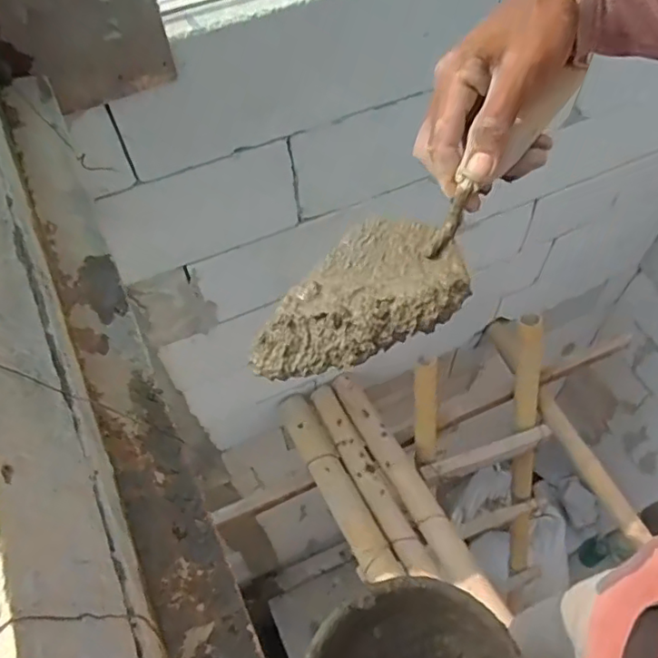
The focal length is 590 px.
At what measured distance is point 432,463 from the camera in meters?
1.487

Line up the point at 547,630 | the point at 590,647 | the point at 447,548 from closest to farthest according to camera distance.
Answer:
the point at 590,647, the point at 547,630, the point at 447,548

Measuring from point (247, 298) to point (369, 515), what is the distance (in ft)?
1.894

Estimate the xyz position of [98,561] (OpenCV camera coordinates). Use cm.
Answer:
(-11.2, 11.3, 28.8)

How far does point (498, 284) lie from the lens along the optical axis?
1.622 metres

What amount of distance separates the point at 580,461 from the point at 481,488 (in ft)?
3.573

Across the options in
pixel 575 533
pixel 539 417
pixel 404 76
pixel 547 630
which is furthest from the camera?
pixel 575 533

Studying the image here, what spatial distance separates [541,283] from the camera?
167.0cm

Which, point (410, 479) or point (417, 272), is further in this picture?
point (410, 479)

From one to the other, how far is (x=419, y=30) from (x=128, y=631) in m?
0.821

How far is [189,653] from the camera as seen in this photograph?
363 mm

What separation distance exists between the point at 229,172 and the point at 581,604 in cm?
74.0

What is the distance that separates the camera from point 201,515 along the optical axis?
16.39 inches

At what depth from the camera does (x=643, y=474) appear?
87.02 inches

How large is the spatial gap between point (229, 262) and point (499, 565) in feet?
5.877

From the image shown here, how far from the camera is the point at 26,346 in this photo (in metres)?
0.331

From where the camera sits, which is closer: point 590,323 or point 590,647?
point 590,647

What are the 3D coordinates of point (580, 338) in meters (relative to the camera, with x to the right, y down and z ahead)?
(0.857, 0.031, 1.984)

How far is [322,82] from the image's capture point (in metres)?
0.861

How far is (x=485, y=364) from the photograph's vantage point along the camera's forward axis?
76.02 inches

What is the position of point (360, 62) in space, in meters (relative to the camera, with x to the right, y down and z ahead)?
(0.047, -0.386, 0.853)

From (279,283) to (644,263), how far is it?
1.239 m

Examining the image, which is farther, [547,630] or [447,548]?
[447,548]
